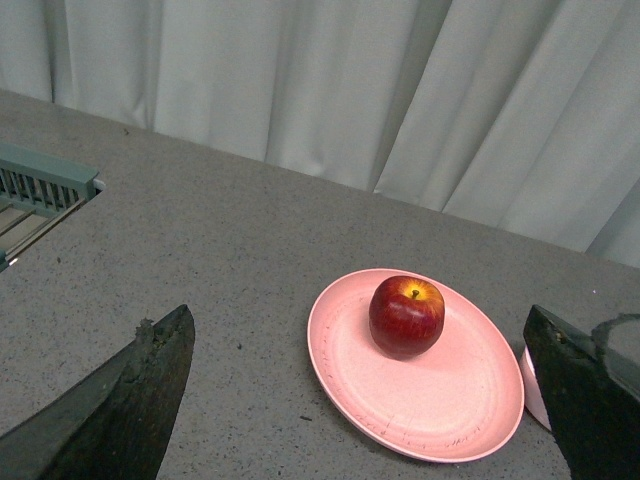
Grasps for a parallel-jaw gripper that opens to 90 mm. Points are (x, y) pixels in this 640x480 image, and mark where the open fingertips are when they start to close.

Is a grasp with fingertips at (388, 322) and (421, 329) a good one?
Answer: No

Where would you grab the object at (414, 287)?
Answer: [[365, 294], [445, 339]]

